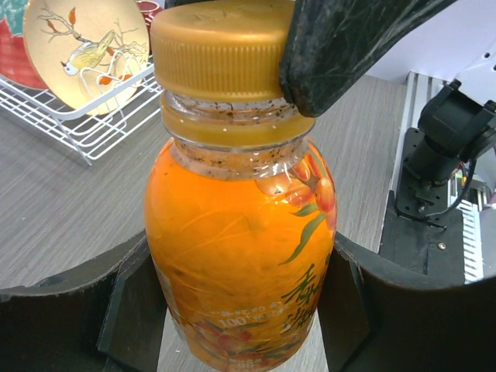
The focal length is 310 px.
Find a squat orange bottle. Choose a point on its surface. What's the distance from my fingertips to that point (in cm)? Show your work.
Where the fingertips would meet: pixel (241, 225), depth ~ 14.9 cm
Squat orange bottle: pixel (240, 240), depth ~ 7.5 cm
Forward = object depth - fingertip depth = 7.5 - 14.9 = -7.4 cm
Right of the fingertips ~ 0.1 cm
Down from the fingertips ~ -0.5 cm
Total distance = sqrt(forward**2 + right**2 + down**2) = sqrt((-7.4)**2 + 0.1**2 + (-0.5)**2) = 7.4 cm
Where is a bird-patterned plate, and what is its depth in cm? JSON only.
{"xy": [86, 46], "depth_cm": 44.6}
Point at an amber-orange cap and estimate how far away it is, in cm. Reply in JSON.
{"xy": [222, 51], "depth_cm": 5.6}
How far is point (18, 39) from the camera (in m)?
0.47
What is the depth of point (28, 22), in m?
0.36
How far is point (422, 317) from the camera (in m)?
0.05
